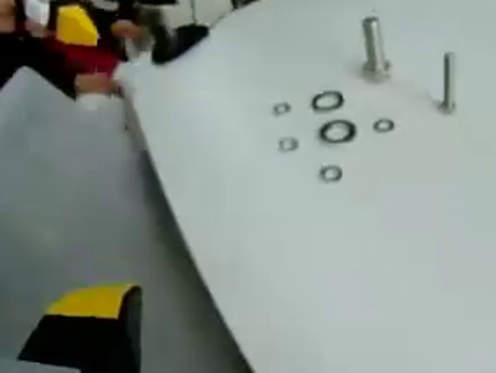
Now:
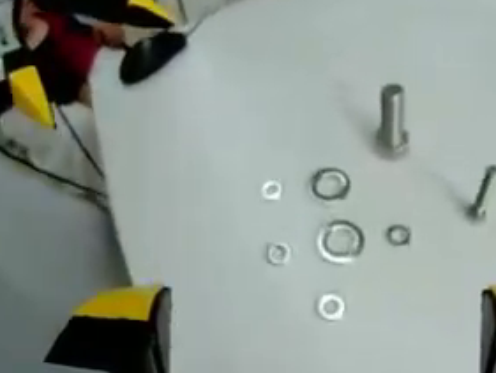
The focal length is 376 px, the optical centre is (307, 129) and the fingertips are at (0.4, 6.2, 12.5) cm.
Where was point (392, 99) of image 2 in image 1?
[371, 26]
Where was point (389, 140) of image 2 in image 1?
[374, 66]
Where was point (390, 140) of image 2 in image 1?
[375, 65]
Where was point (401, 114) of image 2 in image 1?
[380, 38]
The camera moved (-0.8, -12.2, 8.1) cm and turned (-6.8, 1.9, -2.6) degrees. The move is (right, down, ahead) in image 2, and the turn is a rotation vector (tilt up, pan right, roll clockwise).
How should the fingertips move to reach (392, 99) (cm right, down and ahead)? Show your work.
Match in image 1: (371, 26)
Lens distortion: small
Corrected for the turn = (371, 26) rotated by (6.8, -1.9, 2.6) degrees = (366, -20)
Parallax in y = -20 − 99 = -119 px
Pixels from centre = -20 − 129 = -149 px
Depth = (focal length × move down − pixels from centre × move ahead) / parallax = (376 × (-12.2) − (-149) × 8.1) / (-119) = (-4587.2 − (-1206.9)) / (-119) = -3380.3 / (-119) = 28.4 cm
Right of the camera = (x − centre x) × depth / focal length = (392 − 307) × 28.4 / 376 = 6.4 cm
Down from the camera = (y − centre y) × depth / focal length = (99 − 129) × 28.4 / 376 = -2.3 cm
Offset = (right, down, depth) − fingertips = (6.4, -2.3, 28.4) − (0.4, 6.2, 12.5) = (6.0, -8.5, 15.9) cm
Between the fingers? no
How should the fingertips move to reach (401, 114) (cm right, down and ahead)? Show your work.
Match in image 1: (380, 38)
Lens distortion: small
Corrected for the turn = (380, 38) rotated by (6.8, -1.9, 2.6) degrees = (375, -7)
Parallax in y = -7 − 114 = -121 px
Pixels from centre = -7 − 129 = -136 px
Depth = (focal length × move down − pixels from centre × move ahead) / parallax = (376 × (-12.2) − (-136) × 8.1) / (-121) = (-4587.2 − (-1101.6)) / (-121) = -3485.6 / (-121) = 28.8 cm
Right of the camera = (x − centre x) × depth / focal length = (401 − 307) × 28.8 / 376 = 7.2 cm
Down from the camera = (y − centre y) × depth / focal length = (114 − 129) × 28.8 / 376 = -1.1 cm
Offset = (right, down, depth) − fingertips = (7.2, -1.1, 28.8) − (0.4, 6.2, 12.5) = (6.8, -7.3, 16.3) cm
Between the fingers? no
